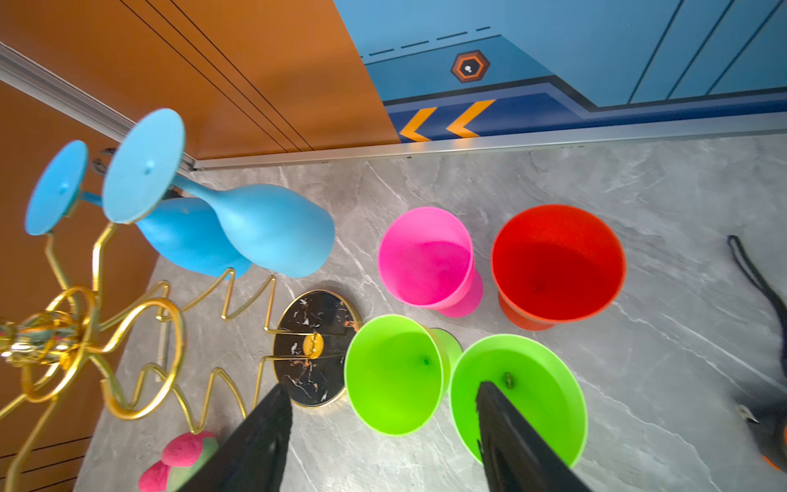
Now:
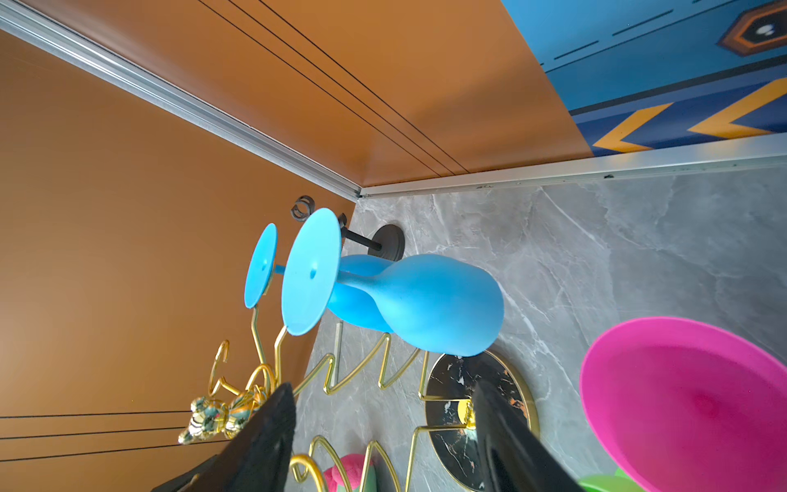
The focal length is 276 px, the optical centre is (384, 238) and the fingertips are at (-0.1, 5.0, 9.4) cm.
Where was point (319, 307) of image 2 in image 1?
[154, 196]
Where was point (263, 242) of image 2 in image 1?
[58, 165]
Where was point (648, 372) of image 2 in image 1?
[418, 258]
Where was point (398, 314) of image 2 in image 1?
[241, 226]
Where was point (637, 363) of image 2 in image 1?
[413, 255]
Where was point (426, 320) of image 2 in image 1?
[269, 234]
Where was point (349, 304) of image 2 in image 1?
[183, 241]
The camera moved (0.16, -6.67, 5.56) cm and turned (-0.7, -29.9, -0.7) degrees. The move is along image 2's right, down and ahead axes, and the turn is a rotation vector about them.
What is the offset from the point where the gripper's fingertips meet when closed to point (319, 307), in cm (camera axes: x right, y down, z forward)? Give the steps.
In image 1: (154, 196)
Lens distortion: small
With the camera's turn undone = (154, 196) rotated by (0.7, 29.9, 0.7) degrees = (336, 201)
Parallax in y = 201 - 307 = -106 px
Pixels from centre = 201 - 238 = -37 px
Depth = (focal length · move down - pixels from centre · move ahead) / parallax = (276 · (-6.67) - (-37) · 5.56) / (-106) = (-1840.92 - (-205.72)) / (-106) = -1635.2 / (-106) = 15.4 cm
Right of the camera ≈ -3.6 cm
Down from the camera ≈ 3.6 cm
From the fingertips = (right, down, depth) - fingertips = (-3.6, 3.6, 15.4) - (-0.1, 5.0, 9.4) = (-3.5, -1.4, 6.0) cm
Would closing now pinch that exact spot? no
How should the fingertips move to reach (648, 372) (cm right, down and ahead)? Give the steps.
In image 1: (418, 258)
Lens distortion: small
With the camera's turn undone = (418, 258) rotated by (0.7, 29.9, 0.7) degrees = (591, 260)
Parallax in y = 260 - 372 = -112 px
Pixels from centre = 260 - 238 = 22 px
Depth = (focal length · move down - pixels from centre · move ahead) / parallax = (276 · (-6.67) - 22 · 5.56) / (-112) = (-1840.92 - 122.32) / (-112) = -1963.24 / (-112) = 17.5 cm
Right of the camera ≈ 16.8 cm
Down from the camera ≈ 8.0 cm
From the fingertips = (right, down, depth) - fingertips = (16.8, 8.0, 17.5) - (-0.1, 5.0, 9.4) = (16.9, 3.0, 8.1) cm
Would closing now pinch that exact spot? no
